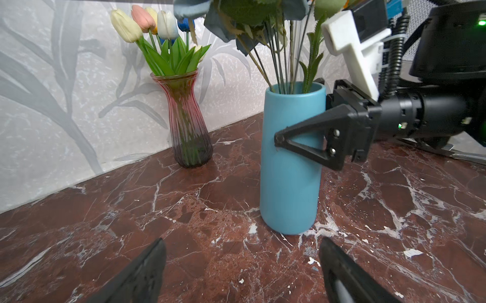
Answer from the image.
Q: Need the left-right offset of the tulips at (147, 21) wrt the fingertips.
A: For the tulips at (147, 21): 17.4 centimetres to the left.
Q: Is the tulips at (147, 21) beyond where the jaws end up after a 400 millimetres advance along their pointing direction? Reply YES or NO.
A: NO
